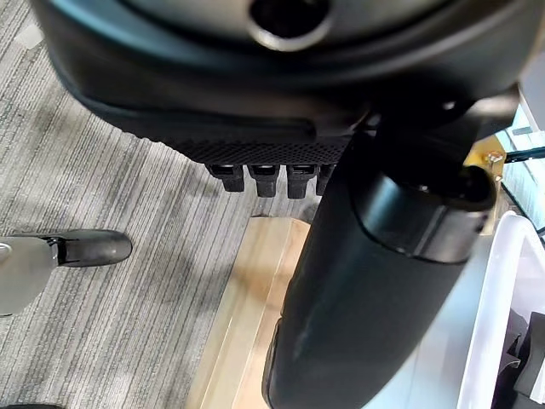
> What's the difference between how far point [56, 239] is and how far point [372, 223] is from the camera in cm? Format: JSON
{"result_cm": 37.8}
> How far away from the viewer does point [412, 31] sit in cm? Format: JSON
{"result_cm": 4.1}
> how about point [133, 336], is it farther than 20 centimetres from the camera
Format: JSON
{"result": true}
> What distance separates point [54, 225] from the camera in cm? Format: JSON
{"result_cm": 45.4}
